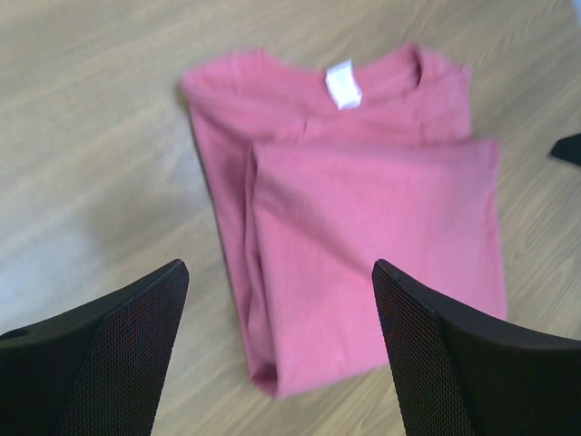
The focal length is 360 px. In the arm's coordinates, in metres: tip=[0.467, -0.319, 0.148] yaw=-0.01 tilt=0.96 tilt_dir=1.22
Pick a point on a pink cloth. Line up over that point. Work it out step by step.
Pink cloth: at (323, 190)
Spot straight below the gripper: (211, 248)
Gap right in the image ≈ 0.067 m
Gap up in the image ≈ 0.042 m
Image right, in the arm's axes = (cos(yaw), sin(yaw)) = (cos(-0.01), sin(-0.01)) = (1.000, -0.010)
Image up, in the arm's axes = (-sin(yaw), cos(yaw)) = (0.010, 1.000)
Move = gap right · image right + gap up · image up = 0.067 · (1.000, -0.010) + 0.042 · (0.010, 1.000) = (0.067, 0.041) m
Goal = tip + move = (0.467, -0.319) + (0.067, 0.041) = (0.534, -0.278) m
Length of the move = √(0.067² + 0.041²) = 0.079 m
Lined up before moving (within 0.02 m)? 0.079 ≥ 0.02, so no
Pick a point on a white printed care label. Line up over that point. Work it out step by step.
White printed care label: at (341, 85)
Spot straight below the gripper: (211, 248)
Gap right in the image ≈ 0.105 m
Gap up in the image ≈ 0.133 m
Image right, in the arm's axes = (cos(yaw), sin(yaw)) = (cos(-0.01), sin(-0.01)) = (1.000, -0.010)
Image up, in the arm's axes = (-sin(yaw), cos(yaw)) = (0.010, 1.000)
Move = gap right · image right + gap up · image up = 0.105 · (1.000, -0.010) + 0.133 · (0.010, 1.000) = (0.106, 0.132) m
Goal = tip + move = (0.467, -0.319) + (0.106, 0.132) = (0.573, -0.187) m
Length of the move = √(0.106² + 0.132²) = 0.169 m
Lined up before moving (within 0.02 m)? 0.169 ≥ 0.02, so no
